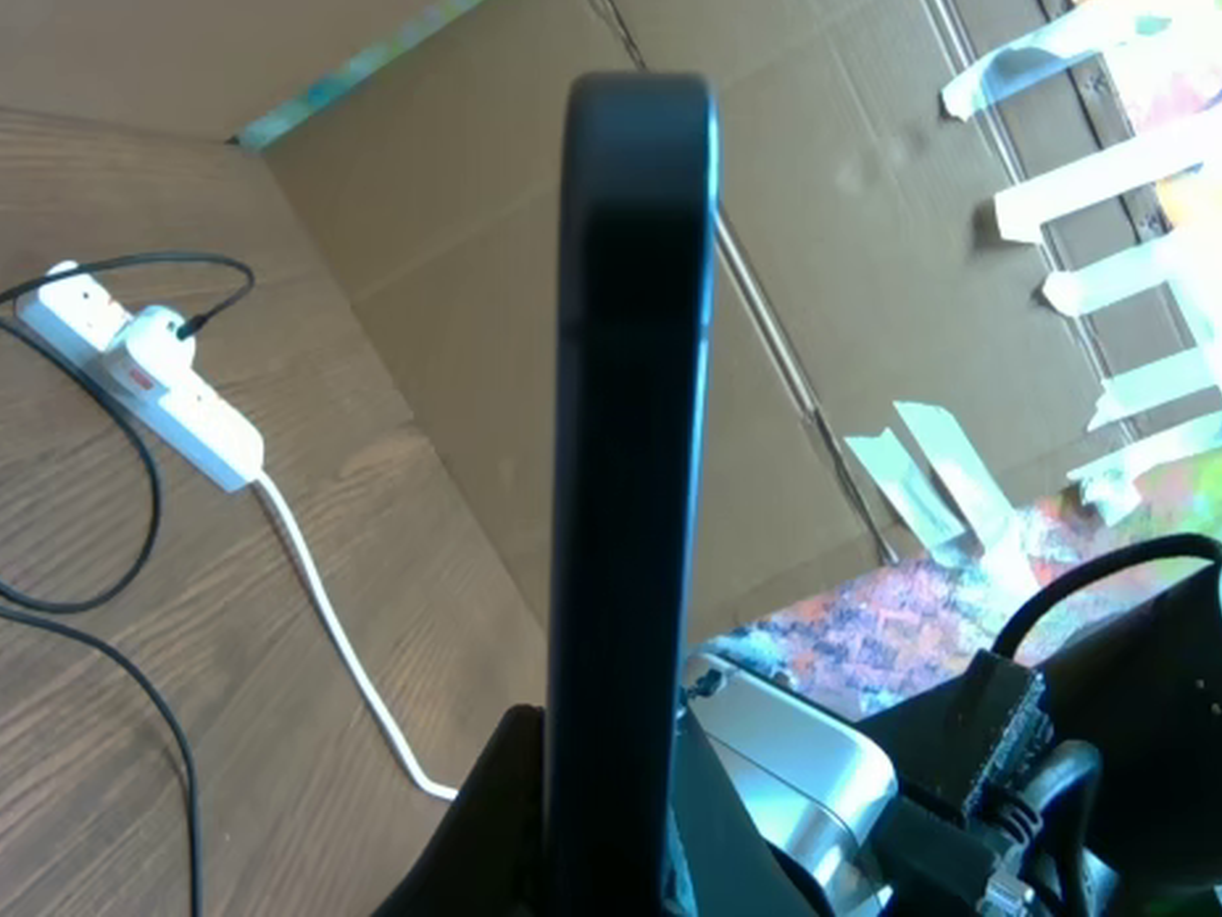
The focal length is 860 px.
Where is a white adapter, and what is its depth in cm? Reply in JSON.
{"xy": [125, 349], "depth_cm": 57.9}
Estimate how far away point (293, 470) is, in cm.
77.6
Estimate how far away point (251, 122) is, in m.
0.95
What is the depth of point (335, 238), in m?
1.05
